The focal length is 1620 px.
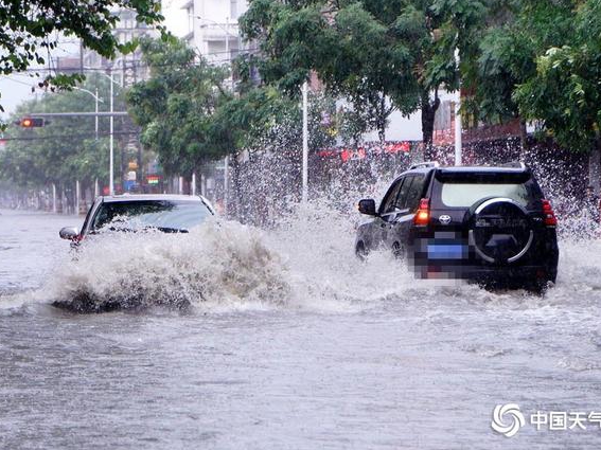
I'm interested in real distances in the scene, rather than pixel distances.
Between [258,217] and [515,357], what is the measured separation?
51983 millimetres

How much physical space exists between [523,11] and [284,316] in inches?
753

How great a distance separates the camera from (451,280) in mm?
17662

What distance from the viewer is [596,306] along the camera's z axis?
16.7 m

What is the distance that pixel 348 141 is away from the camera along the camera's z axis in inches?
2234

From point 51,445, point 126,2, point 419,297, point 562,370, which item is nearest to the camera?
point 51,445

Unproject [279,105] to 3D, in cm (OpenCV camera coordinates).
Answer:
(-71, -399, 5407)

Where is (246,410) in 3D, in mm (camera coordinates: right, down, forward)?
(-308, 1057, 9265)

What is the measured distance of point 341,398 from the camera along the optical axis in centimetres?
973

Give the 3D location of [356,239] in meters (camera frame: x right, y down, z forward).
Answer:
(0.73, 0.19, 21.16)

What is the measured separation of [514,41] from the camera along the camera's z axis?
32.5m

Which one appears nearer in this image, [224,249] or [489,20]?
[224,249]

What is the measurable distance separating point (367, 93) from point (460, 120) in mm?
2589

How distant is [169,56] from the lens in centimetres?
7232

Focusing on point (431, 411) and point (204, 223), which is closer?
point (431, 411)

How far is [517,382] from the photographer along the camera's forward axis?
34.5 ft

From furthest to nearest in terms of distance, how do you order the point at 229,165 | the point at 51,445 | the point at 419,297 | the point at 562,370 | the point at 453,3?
the point at 229,165
the point at 453,3
the point at 419,297
the point at 562,370
the point at 51,445

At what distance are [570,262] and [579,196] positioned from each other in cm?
2089

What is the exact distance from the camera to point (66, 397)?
9904mm

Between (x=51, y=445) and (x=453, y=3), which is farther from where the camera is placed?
(x=453, y=3)

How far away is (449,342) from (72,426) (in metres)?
5.16

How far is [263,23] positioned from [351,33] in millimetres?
2350

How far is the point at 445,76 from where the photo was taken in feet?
115
